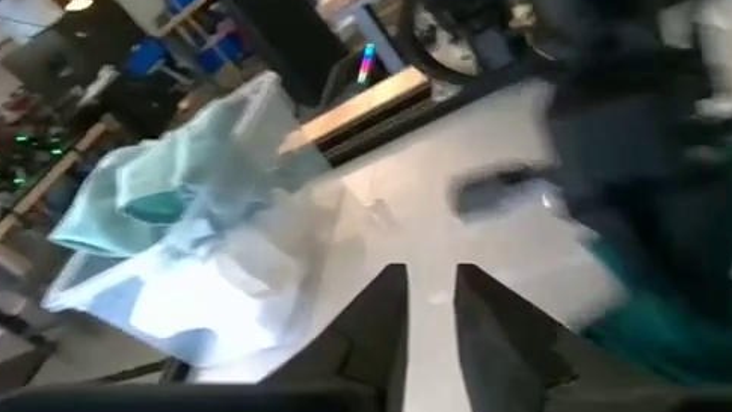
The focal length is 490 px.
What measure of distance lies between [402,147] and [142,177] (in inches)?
11.03

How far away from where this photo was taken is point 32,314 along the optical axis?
324.4 cm

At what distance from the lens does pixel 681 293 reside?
0.197 metres

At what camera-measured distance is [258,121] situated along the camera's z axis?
456 mm

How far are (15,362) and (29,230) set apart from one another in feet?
3.519

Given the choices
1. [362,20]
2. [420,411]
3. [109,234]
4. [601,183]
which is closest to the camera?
[601,183]

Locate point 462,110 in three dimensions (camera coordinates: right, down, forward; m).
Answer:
(0.106, -0.104, 0.529)

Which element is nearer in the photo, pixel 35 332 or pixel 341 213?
pixel 341 213

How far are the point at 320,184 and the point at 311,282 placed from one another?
4.57 inches

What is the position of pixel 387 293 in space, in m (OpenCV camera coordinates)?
(0.004, 0.016, 0.087)

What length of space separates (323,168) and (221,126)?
167 millimetres

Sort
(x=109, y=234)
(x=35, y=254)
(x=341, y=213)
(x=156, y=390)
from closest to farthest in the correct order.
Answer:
(x=156, y=390) < (x=109, y=234) < (x=341, y=213) < (x=35, y=254)

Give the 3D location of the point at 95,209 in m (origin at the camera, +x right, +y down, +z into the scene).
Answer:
(-0.234, 0.002, 0.434)

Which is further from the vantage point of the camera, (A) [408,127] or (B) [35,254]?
(B) [35,254]

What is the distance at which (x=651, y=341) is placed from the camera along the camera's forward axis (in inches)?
8.50

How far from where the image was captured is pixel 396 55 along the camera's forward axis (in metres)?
1.673

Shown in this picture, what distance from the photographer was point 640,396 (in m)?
0.041

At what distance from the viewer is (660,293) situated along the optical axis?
7.98 inches

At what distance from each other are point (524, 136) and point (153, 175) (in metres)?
0.309

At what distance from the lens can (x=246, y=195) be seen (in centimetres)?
42.2

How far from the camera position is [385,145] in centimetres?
58.4

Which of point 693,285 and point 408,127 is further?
point 408,127

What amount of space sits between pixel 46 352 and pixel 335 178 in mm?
3523
